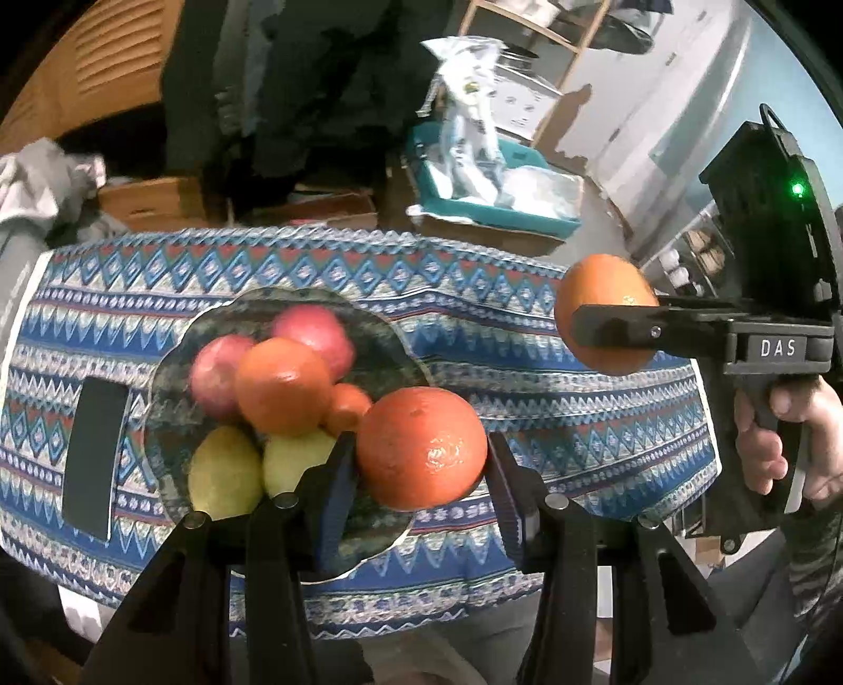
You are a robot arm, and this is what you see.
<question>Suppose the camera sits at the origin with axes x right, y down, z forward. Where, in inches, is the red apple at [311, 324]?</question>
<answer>(-3.3, -0.9, 9.5)</answer>
